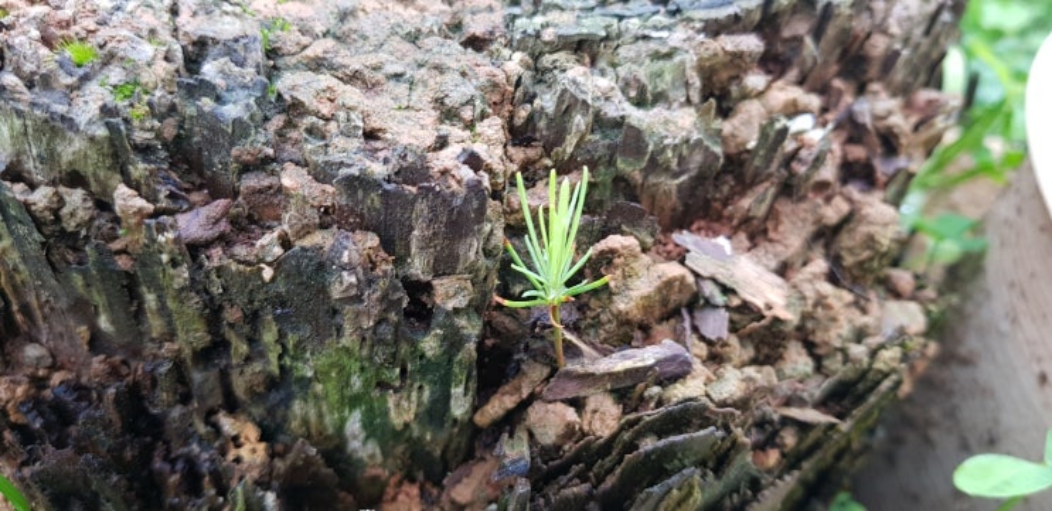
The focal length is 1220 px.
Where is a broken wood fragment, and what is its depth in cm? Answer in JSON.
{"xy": [620, 371], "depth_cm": 27.3}
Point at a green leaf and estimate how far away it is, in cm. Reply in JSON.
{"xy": [946, 225], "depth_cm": 41.6}
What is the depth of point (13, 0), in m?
0.271
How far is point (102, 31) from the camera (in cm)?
26.5
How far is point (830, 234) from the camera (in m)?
0.337
